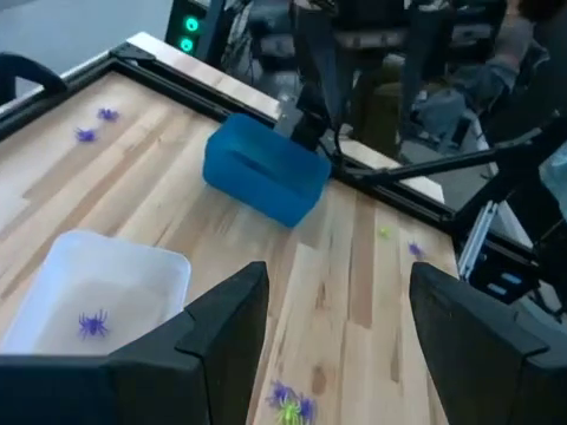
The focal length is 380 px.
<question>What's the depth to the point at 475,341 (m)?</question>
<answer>0.069 m</answer>
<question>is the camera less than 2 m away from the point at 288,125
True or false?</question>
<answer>true</answer>
